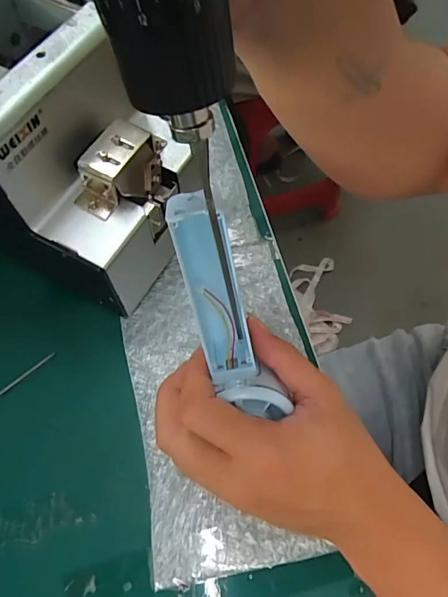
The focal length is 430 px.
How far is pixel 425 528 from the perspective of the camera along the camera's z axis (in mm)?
221

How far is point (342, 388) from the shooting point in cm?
44.5

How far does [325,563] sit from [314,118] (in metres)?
0.24

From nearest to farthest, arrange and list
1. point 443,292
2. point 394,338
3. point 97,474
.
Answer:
point 97,474
point 394,338
point 443,292

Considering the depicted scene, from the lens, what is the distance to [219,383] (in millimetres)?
228

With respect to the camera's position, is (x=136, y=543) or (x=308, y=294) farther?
(x=308, y=294)

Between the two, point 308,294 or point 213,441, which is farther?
point 308,294

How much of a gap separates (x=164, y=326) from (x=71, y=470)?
4.44 inches

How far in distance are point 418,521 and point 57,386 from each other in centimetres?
24.1

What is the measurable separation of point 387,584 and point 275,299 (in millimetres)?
186

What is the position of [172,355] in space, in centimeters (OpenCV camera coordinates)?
(-3.6, 4.1, 30.1)

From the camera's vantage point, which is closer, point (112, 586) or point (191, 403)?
point (191, 403)

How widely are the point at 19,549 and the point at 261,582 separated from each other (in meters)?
0.15

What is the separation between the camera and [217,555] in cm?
25.3

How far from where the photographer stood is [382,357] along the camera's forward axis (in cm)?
46.4

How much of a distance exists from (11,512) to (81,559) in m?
0.05

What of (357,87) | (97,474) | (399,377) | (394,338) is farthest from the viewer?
(394,338)

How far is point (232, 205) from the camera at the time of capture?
359 millimetres

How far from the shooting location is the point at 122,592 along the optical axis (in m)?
0.25

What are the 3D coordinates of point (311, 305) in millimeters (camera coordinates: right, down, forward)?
(231, 19, 1125)

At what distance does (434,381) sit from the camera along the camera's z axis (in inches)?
15.47

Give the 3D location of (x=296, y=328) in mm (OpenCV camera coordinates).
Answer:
(53, 22, 310)

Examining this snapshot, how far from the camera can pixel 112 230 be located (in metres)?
0.27
